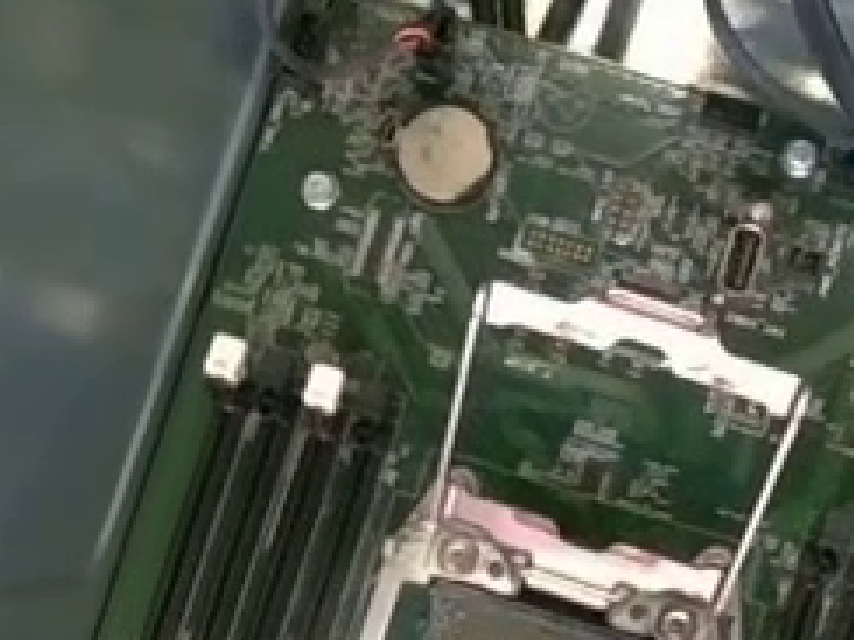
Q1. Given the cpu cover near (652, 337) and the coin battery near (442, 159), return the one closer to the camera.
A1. The closer one is the cpu cover.

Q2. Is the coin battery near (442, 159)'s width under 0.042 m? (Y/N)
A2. Y

